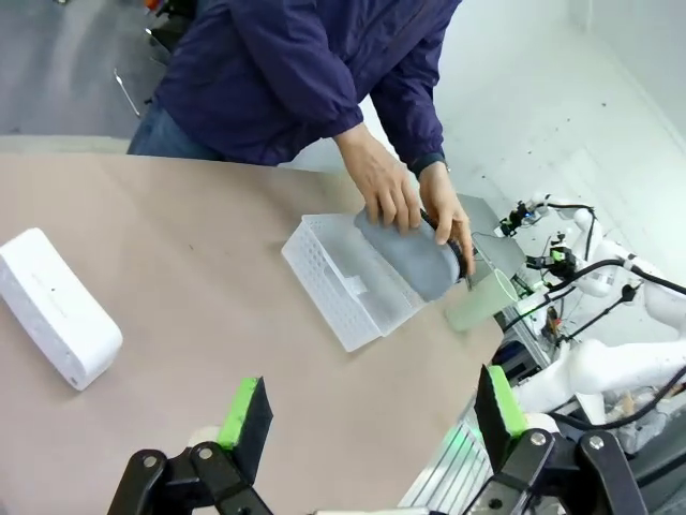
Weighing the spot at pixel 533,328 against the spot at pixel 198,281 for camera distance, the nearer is the spot at pixel 198,281.
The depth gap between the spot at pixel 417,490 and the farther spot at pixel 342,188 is 25.5 centimeters.
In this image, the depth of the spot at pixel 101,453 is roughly 25.9 centimeters.
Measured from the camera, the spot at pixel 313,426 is 44.3 centimeters away.
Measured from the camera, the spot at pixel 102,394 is 29.3 centimeters away.
